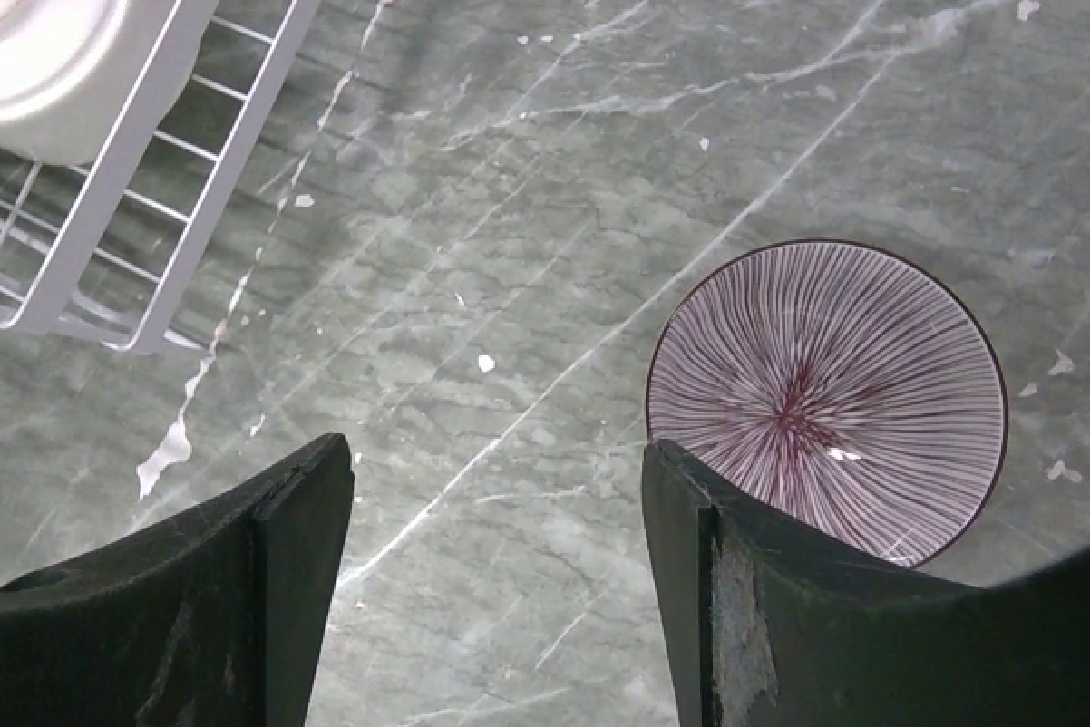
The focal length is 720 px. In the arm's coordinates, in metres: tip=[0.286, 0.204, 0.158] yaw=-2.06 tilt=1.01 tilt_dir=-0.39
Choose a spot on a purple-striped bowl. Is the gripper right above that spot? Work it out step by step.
Purple-striped bowl: at (818, 399)
Where the gripper would land: (568, 447)
Gap right in the picture ≈ 0.097 m
Gap up in the picture ≈ 0.019 m
Picture right, in the arm's axes = (cos(yaw), sin(yaw)) = (cos(-2.06), sin(-2.06)) = (-0.470, -0.883)
Picture up, in the arm's axes = (-sin(yaw), cos(yaw)) = (0.883, -0.470)
Move = gap right * picture right + gap up * picture up = 0.097 * (-0.470, -0.883) + 0.019 * (0.883, -0.470) = (-0.029, -0.095) m
New position = tip + move = (0.286, 0.204) + (-0.029, -0.095) = (0.257, 0.109) m
Distance to move = sqrt((-0.029)^2 + (-0.095)^2) = 0.099 m
Lined up (within 0.02 m)? 0.099 >= 0.02, so no
